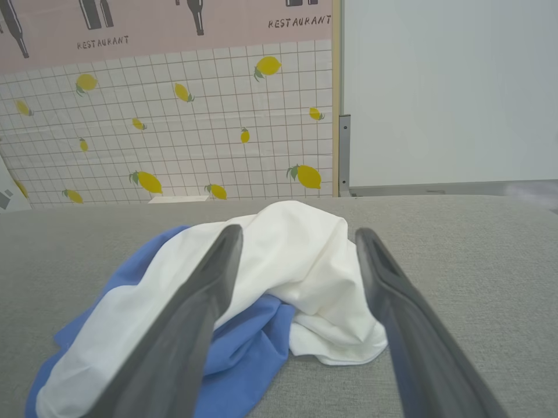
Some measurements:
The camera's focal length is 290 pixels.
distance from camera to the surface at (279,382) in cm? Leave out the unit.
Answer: 21.9
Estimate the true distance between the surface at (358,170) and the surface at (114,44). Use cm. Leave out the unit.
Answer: 90.1
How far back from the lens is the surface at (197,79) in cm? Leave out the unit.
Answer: 88.3
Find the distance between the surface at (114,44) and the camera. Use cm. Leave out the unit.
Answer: 85.8
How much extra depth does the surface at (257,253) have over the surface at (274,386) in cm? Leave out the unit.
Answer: 4.2
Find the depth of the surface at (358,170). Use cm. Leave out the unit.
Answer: 109.4
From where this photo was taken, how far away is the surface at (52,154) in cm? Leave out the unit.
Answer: 105.6
